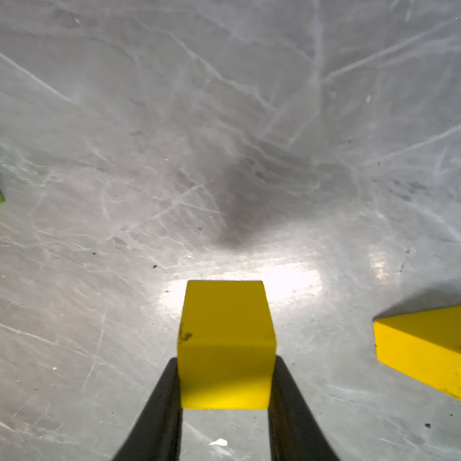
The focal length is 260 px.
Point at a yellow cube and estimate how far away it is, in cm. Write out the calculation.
Location: (227, 333)
Endpoints: (178, 344), (275, 344)
Size in pixels = 275 - 178 = 97 px
True size ~ 2.9 cm
Distance = focal length * true size / size in pixels = 260 * 2.9 / 97 = 7.8 cm
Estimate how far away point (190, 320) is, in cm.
8.5
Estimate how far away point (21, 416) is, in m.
0.205
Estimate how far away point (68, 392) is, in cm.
19.0
